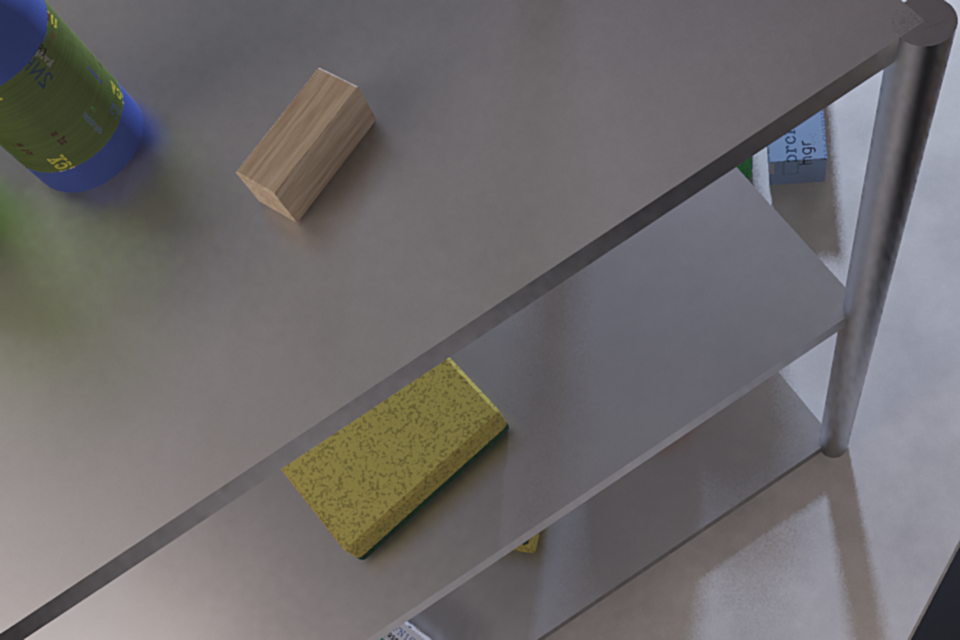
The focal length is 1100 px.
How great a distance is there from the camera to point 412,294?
369mm

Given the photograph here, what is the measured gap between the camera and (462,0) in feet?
1.36

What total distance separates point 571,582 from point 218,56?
494 millimetres

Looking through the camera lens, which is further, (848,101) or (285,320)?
(848,101)

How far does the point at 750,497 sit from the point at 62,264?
1.775ft

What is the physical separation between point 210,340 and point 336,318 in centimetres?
4.6

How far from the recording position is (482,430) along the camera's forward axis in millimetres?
571

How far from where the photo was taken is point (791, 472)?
799mm

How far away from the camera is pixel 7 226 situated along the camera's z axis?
1.381 ft

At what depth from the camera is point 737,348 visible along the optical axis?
58.4 cm

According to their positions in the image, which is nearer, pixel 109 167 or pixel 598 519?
pixel 109 167

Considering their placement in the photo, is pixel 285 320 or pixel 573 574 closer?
pixel 285 320

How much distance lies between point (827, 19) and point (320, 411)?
8.56 inches

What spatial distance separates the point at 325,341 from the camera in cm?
37.0

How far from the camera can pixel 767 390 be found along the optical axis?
81.4 centimetres

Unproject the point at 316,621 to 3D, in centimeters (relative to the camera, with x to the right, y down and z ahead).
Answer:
(-8.6, 15.9, 57.7)

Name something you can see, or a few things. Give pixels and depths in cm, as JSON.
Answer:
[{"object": "block", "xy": [307, 144], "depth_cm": 37.8}]

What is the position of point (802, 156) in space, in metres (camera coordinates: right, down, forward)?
(0.253, -0.128, 0.858)
